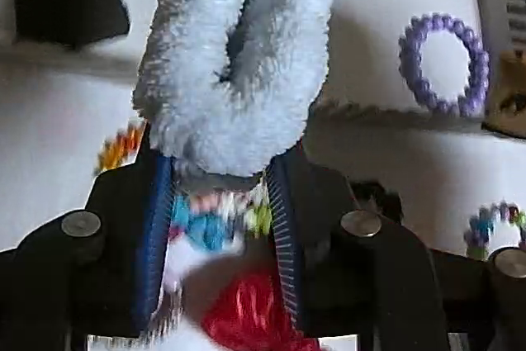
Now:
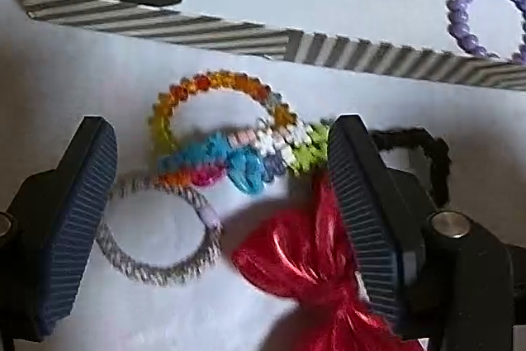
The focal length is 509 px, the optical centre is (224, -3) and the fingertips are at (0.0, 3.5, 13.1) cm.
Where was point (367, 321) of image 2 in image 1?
out of view
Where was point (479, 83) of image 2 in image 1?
[426, 128]
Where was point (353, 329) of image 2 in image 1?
out of view
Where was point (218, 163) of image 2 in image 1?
[178, 226]
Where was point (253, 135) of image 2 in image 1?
[216, 200]
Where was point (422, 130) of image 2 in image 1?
[376, 183]
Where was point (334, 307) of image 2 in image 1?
out of view
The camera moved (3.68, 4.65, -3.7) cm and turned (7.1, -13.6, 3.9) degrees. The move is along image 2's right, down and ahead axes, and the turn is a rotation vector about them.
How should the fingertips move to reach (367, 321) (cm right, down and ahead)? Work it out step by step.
In image 1: out of view, so can't triangulate
Estimated depth ≈ 18.1 cm
Right of the camera ≈ 6.2 cm
Down from the camera ≈ 14.0 cm
From the fingertips = (right, down, depth) - fingertips = (6.2, 14.0, 18.1) - (0.0, 3.5, 13.1) = (6.2, 10.5, 5.0) cm
Would the fingertips close on that exact spot? no
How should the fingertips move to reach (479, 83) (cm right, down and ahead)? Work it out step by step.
In image 1: (426, 128)
Lens distortion: large, but it has little effect on this depth
With the camera's turn undone = (426, 128) rotated by (-7.1, 13.6, -3.9) degrees = (610, 201)
Shift in x = 610 - 479 = 131 px
Pixels from centre = 610 - 224 = 386 px
Depth = (focal length × move right - pixels from centre × move ahead) / shift = (509 × 3.68 - 386 × (-3.7)) / 131 = (1873.12 - (-1428.2)) / 131 = 3301.32 / 131 = 25.2 cm
Right of the camera ≈ 14.0 cm
Down from the camera ≈ 4.7 cm
From the fingertips = (right, down, depth) - fingertips = (14.0, 4.7, 25.2) - (0.0, 3.5, 13.1) = (14.0, 1.2, 12.1) cm
Would the fingertips close on that exact spot? no
